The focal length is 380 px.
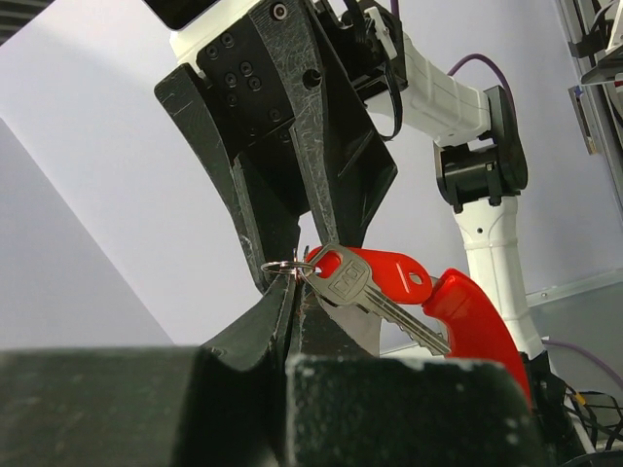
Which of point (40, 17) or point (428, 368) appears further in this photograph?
point (40, 17)

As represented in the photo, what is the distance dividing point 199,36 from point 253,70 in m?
0.034

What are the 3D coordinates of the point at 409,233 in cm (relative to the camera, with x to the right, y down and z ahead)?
(19.6, -1.0, 75.1)

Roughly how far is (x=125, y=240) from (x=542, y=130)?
89.5cm

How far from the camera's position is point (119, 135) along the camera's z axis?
80.2 cm

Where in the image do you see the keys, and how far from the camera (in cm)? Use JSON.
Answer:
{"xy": [345, 282], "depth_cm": 14.1}

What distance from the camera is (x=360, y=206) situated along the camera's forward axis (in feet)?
0.605

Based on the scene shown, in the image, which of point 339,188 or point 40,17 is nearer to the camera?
point 339,188

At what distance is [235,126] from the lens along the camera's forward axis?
0.612ft

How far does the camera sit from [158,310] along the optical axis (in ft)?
3.232

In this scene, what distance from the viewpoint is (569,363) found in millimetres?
576

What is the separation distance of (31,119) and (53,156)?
85 millimetres

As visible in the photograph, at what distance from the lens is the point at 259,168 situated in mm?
187

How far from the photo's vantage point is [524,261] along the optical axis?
0.722m

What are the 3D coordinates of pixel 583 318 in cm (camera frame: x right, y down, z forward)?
(45.9, 13.5, 63.4)

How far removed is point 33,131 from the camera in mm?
841

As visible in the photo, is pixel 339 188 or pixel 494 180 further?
pixel 494 180

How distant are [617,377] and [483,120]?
405mm
